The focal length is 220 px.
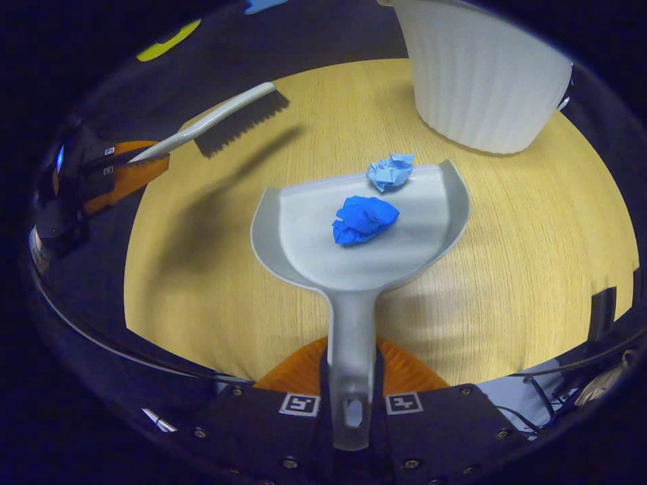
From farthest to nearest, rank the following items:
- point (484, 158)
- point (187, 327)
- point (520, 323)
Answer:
point (187, 327), point (484, 158), point (520, 323)

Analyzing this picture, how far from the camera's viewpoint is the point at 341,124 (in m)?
0.273

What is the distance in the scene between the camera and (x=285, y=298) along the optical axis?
8.78 inches

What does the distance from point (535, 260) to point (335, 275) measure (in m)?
0.211

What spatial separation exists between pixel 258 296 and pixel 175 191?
347 mm

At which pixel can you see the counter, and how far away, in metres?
[526, 269], 0.140 metres

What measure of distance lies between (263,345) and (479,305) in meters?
0.233

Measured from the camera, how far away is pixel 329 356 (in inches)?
4.18

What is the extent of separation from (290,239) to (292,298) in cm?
7.1

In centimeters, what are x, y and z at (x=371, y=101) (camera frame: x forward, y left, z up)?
(27.3, -6.8, 26.1)

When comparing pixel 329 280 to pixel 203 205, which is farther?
pixel 203 205

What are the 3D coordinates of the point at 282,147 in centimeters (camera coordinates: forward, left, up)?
(29.5, 6.7, 16.3)

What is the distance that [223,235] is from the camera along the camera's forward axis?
283mm

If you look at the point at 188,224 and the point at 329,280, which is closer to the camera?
the point at 329,280

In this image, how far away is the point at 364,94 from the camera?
28.3 cm

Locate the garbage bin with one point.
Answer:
[482, 74]

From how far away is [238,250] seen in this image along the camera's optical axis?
26.5 centimetres

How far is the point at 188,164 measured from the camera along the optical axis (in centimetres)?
39.2

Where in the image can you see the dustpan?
[361,232]

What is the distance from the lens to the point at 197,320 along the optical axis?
0.857ft
